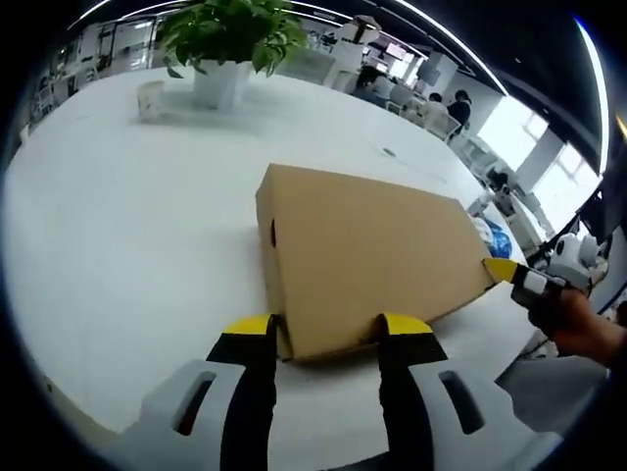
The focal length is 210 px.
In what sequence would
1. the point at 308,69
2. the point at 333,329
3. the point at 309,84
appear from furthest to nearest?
the point at 308,69
the point at 309,84
the point at 333,329

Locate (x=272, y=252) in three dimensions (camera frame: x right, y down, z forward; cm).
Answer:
(-3.2, 1.6, 13.1)

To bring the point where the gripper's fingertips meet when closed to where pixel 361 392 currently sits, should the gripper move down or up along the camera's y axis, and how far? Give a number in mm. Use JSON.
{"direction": "down", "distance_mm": 113}

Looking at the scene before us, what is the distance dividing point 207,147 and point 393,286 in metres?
0.34

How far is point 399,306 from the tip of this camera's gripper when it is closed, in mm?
56

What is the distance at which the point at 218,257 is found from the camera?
198 millimetres

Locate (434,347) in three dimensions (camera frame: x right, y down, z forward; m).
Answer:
(0.051, 0.055, 0.073)

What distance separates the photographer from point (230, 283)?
0.611ft

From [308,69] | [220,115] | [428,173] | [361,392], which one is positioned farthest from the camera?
[308,69]

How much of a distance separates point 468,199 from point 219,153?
2.423 feet

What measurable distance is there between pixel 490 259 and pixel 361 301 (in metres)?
0.22

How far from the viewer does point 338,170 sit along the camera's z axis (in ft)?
1.23

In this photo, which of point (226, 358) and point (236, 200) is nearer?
point (226, 358)

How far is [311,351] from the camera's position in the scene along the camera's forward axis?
9.6 centimetres

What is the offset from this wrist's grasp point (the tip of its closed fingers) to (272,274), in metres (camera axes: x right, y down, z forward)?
(-0.029, -0.021, 0.004)

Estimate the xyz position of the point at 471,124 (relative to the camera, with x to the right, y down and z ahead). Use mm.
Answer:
(4223, -2908, 4206)

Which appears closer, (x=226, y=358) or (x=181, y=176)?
(x=226, y=358)

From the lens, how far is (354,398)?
5.86 inches

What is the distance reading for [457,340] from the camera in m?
0.22

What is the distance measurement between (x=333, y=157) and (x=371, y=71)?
2.97 metres

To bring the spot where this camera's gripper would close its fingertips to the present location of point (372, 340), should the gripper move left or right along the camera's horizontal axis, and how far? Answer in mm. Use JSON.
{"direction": "right", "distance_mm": 33}

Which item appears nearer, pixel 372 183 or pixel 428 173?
pixel 372 183

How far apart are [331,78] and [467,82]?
5.44 m

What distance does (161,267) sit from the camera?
16.3 centimetres

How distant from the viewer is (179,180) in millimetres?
237

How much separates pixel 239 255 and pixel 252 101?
47.0 centimetres

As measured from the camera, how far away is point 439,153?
2.640 ft
